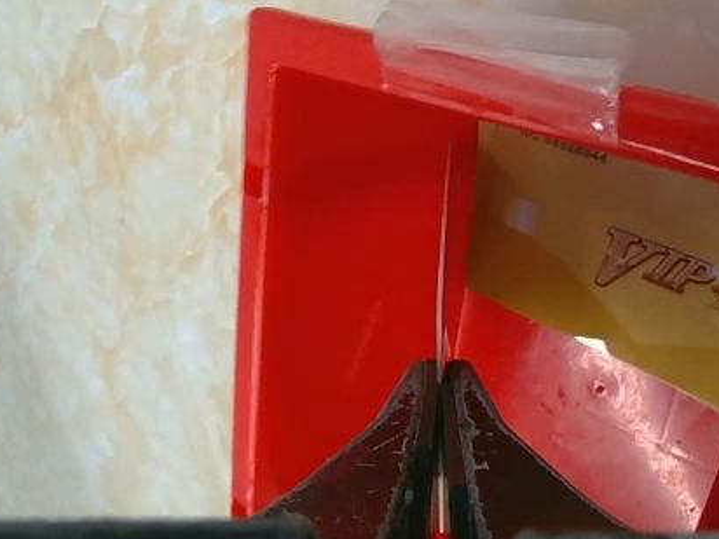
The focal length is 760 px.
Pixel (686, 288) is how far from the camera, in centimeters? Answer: Approximately 16.6 cm
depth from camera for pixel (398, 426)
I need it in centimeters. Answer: Approximately 10.6 cm
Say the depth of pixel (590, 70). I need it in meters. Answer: Approximately 0.102 m
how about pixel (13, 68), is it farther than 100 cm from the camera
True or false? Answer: False
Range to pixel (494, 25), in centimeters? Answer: Approximately 11.4 cm
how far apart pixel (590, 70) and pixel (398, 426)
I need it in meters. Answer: Approximately 0.057 m
